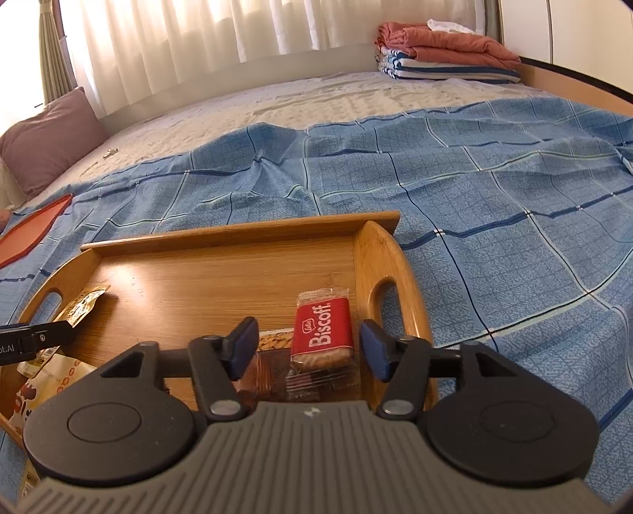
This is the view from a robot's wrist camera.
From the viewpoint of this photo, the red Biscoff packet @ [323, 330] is 16.3 cm away.
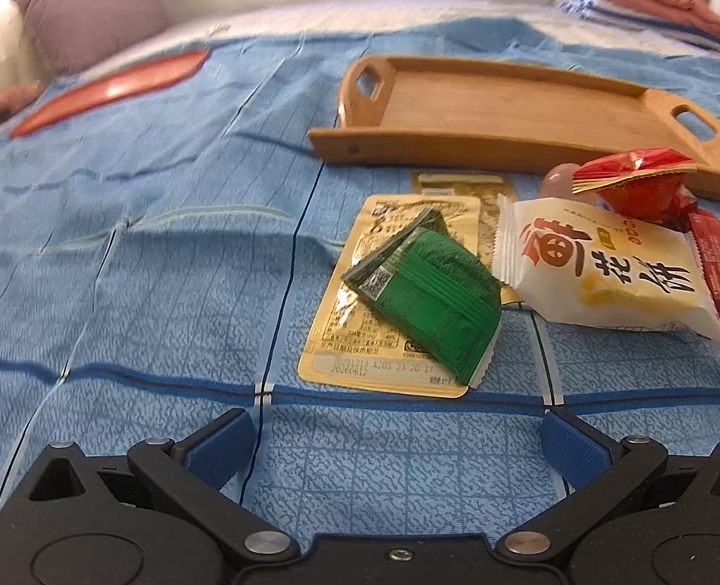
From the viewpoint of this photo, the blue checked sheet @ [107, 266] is 21.0 cm away.
